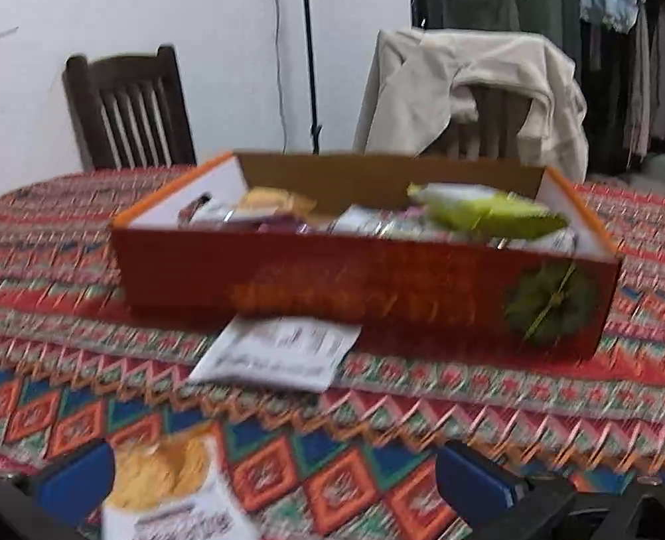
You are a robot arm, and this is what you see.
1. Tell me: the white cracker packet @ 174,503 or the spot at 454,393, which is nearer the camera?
white cracker packet @ 174,503
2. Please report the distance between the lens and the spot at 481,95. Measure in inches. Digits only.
44.1
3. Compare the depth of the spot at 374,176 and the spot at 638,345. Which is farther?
spot at 374,176
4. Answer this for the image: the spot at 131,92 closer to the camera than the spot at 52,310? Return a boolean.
false
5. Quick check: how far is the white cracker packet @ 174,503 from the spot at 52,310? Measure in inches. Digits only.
9.6
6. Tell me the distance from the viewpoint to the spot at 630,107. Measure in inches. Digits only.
101.4
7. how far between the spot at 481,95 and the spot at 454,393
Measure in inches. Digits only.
41.0
